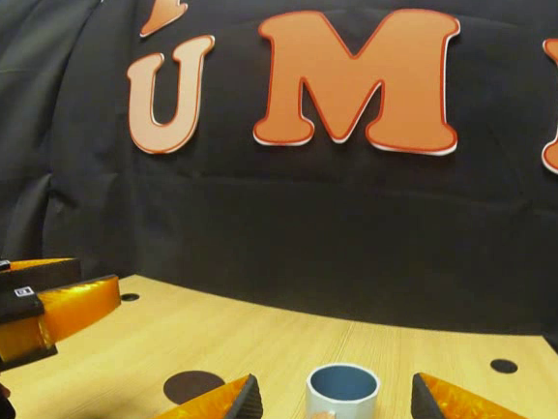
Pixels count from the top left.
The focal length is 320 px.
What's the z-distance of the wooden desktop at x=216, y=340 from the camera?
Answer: 488 mm.
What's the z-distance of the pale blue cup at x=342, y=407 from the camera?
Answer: 217 mm.
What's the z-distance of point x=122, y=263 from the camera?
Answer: 876 mm.
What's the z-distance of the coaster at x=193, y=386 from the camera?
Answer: 343 mm.
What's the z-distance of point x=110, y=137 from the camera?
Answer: 852 mm.
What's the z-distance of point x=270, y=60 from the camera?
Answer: 563 mm.
